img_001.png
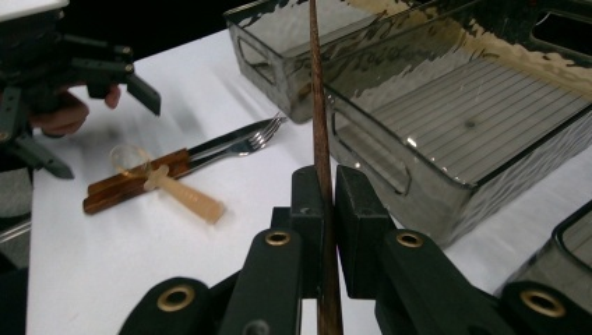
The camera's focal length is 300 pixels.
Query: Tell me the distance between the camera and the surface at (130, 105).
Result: 392 mm
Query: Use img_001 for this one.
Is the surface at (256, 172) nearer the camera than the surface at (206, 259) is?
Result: No
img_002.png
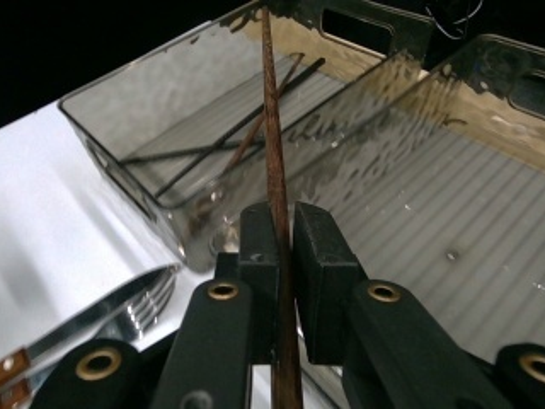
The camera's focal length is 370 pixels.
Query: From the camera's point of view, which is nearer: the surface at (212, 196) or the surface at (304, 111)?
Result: The surface at (212, 196)
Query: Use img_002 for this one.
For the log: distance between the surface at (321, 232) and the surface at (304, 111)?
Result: 284 mm
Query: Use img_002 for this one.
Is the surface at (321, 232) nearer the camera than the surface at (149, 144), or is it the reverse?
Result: The surface at (321, 232)
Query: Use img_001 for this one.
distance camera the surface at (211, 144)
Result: 311 mm
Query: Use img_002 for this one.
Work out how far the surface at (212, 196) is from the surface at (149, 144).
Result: 164 mm
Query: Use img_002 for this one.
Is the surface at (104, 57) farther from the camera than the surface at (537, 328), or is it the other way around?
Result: The surface at (104, 57)
